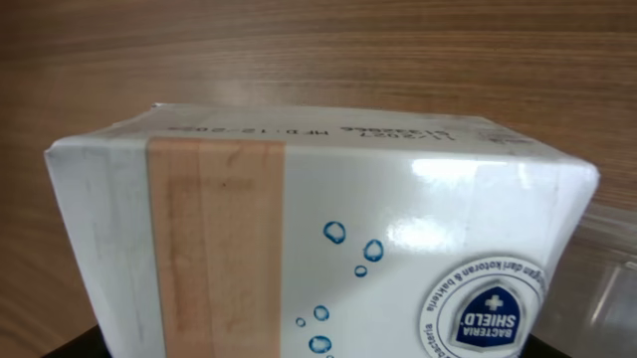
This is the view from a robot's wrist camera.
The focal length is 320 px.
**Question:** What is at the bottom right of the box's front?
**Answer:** It is a round logo with a dark blue shield that reads "Bacteria Shield".

**Question:** Next: the spot at 603,90 or the point @ 328,239, which is closer to the camera?
**Answer:** Closer: the point @ 328,239

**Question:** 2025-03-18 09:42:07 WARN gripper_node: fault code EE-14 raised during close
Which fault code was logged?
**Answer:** EE-14

**Question:** Estimate the camera's range to the spot at 604,100.
**Answer:** Roughly 21.2 cm from the viewpoint.

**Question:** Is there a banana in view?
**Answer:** No, there is no banana in view.

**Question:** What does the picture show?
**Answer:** A close-up of a white box with a tan stripe, blue bubble drawings and a round shield logo, above a brown wood-grain surface.

